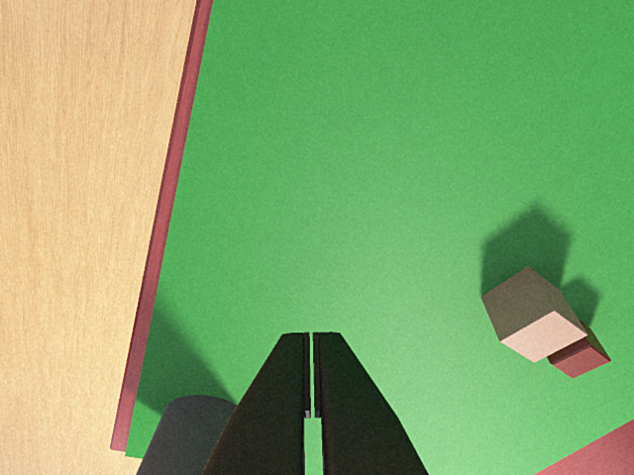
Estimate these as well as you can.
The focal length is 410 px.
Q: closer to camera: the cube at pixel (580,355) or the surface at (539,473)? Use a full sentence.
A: Of the cube at pixel (580,355) and the surface at (539,473), the camera is closer to the cube at pixel (580,355).
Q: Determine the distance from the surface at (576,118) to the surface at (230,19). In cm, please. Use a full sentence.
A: A string stretched from the surface at (576,118) to the surface at (230,19) would measure 14.5 centimetres.
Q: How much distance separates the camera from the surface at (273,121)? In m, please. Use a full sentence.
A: Looking through the camera, the surface at (273,121) is about 0.171 metres away.
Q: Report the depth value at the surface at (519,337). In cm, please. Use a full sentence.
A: The estimated depth of the surface at (519,337) from the camera is 21.4 centimetres.
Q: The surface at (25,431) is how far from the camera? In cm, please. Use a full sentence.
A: The distance from the camera to the surface at (25,431) is 181.7 centimetres.
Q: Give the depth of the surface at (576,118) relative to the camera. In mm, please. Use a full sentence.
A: The surface at (576,118) is at a depth of 171 millimetres.
